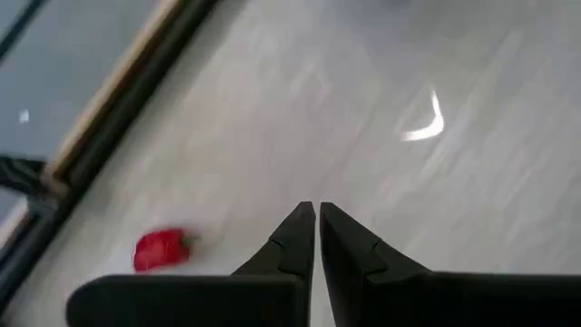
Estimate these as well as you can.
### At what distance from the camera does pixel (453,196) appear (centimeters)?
19.3cm

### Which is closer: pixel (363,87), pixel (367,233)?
pixel (367,233)

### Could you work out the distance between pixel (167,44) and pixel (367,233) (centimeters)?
20.6cm

